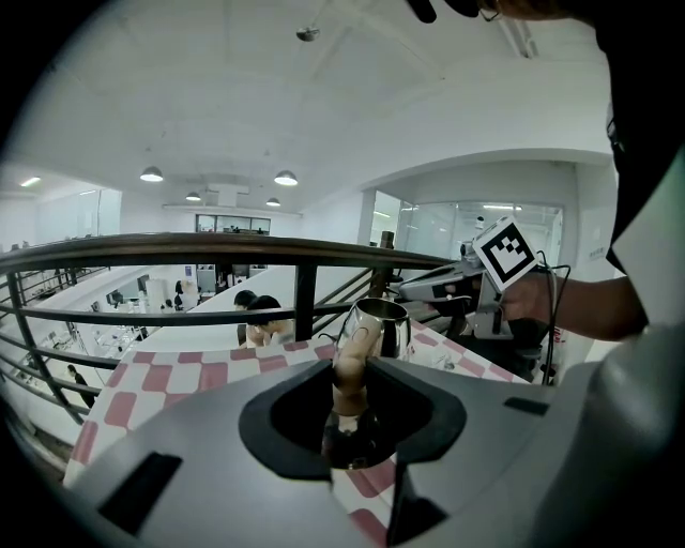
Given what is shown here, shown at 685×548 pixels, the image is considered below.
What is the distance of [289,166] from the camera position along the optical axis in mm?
3707

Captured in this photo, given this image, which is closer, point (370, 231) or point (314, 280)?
point (314, 280)

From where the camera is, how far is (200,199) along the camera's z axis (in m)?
4.150

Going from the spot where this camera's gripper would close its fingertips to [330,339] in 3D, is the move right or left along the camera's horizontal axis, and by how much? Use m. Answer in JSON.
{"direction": "left", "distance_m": 0.052}

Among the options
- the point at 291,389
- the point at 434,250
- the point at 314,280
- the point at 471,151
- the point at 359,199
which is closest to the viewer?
the point at 291,389

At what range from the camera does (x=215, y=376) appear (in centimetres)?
25.8

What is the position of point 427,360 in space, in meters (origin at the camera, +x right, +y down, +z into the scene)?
(0.228, 0.229, 0.386)

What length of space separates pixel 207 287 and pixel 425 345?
21.560 ft

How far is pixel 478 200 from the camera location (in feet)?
8.493

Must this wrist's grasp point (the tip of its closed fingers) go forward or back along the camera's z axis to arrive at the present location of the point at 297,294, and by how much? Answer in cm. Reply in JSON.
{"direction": "forward", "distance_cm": 38.3}

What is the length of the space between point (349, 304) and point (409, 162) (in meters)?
2.240

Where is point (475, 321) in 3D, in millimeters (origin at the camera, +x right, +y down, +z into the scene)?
(184, 63, 186)

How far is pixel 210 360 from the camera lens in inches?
11.58

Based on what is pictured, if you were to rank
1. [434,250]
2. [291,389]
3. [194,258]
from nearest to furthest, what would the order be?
[291,389], [194,258], [434,250]

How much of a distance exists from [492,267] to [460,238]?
3.901 m

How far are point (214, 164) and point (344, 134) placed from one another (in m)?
3.841

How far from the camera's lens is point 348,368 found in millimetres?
102

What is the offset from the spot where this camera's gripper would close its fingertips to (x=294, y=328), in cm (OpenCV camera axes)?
(-17.4, 11.8, 40.6)

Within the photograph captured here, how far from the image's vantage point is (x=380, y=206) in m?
3.909

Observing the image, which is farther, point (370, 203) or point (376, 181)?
point (370, 203)

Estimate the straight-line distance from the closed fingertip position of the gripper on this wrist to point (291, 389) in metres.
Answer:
0.057

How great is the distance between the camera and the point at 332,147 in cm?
281.0

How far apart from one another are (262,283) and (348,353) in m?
1.903

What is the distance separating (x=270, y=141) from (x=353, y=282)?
349.1 cm

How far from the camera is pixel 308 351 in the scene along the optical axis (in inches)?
15.99

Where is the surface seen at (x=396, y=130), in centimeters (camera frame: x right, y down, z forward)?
(74.6, -211.2, 178.6)

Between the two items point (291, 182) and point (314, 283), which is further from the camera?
point (291, 182)
